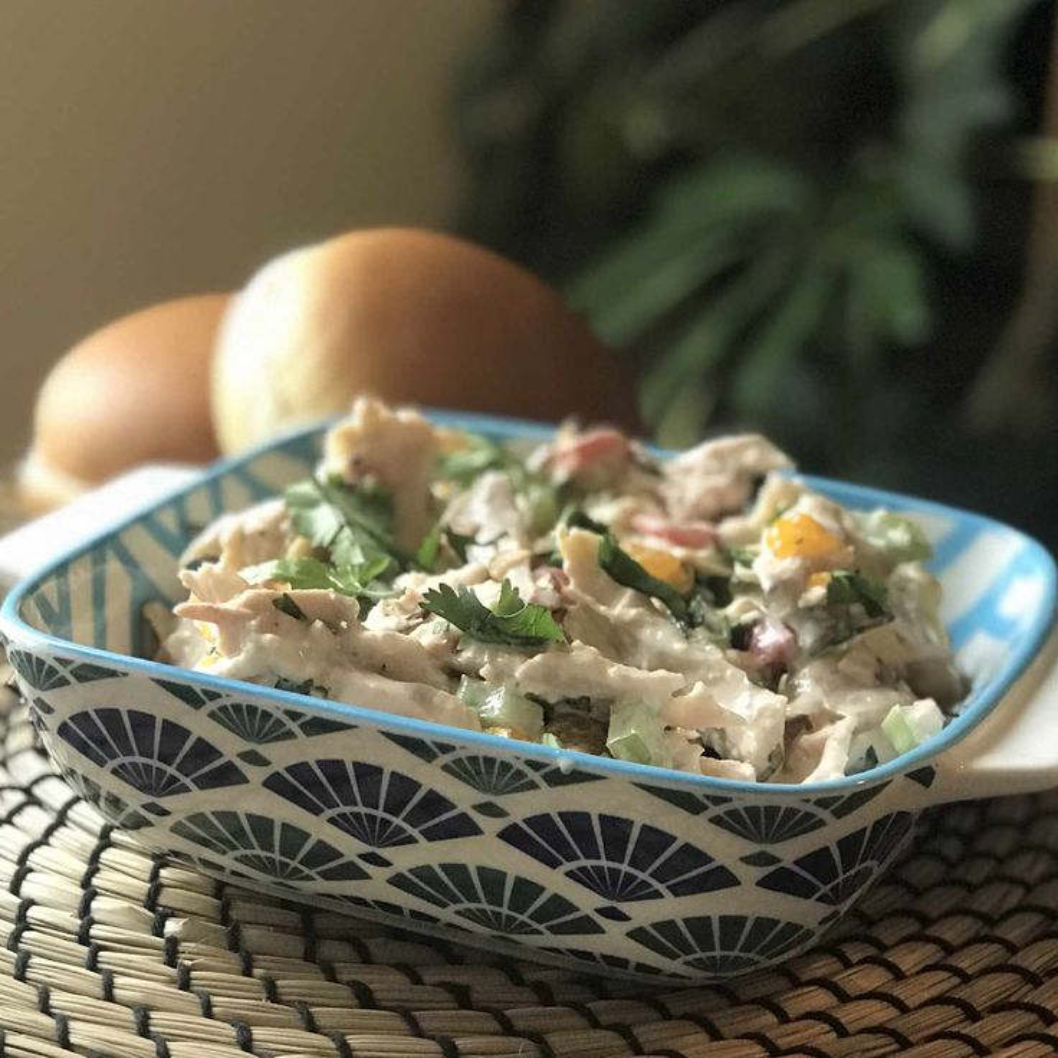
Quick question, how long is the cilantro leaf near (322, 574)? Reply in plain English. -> Measured end to end, the cilantro leaf near (322, 574) is approximately 2.5 centimeters.
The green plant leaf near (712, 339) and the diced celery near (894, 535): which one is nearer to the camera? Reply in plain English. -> Of the two, the green plant leaf near (712, 339) and the diced celery near (894, 535), the one nearest the camera is the diced celery.
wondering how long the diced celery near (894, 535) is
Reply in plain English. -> The object referred to as the diced celery near (894, 535) is roughly 1.6 centimeters long.
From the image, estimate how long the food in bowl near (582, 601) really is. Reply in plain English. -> Judging from the image, the food in bowl near (582, 601) is about 13.8 centimeters long.
